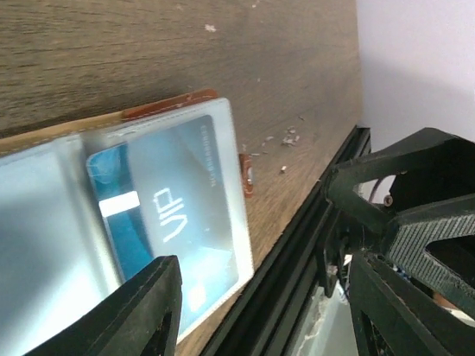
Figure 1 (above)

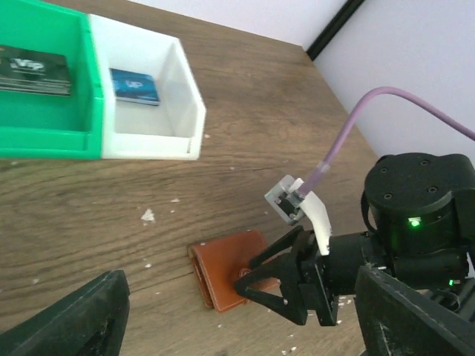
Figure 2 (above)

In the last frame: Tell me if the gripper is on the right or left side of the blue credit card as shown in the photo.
right

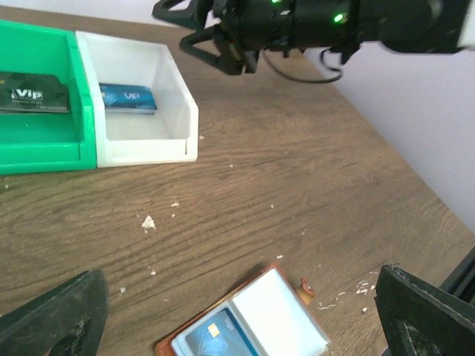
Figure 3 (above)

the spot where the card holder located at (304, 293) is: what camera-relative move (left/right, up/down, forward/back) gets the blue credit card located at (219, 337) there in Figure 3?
right by 0.090 metres, up by 0.024 metres and forward by 0.046 metres

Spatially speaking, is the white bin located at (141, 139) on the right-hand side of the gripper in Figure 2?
no

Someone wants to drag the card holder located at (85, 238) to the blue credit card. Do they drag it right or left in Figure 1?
right

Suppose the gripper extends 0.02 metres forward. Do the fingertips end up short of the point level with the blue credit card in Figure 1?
yes

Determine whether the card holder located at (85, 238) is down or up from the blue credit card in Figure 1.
down

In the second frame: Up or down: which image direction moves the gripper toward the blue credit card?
up

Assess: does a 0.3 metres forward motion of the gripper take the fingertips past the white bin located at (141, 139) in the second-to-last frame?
yes

